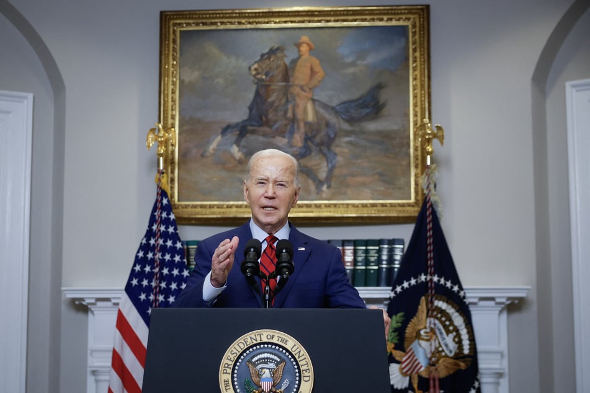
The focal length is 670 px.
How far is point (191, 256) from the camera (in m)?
5.219
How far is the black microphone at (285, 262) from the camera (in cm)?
227.0
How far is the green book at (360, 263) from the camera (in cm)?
513.7
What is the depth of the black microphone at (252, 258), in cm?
225.4
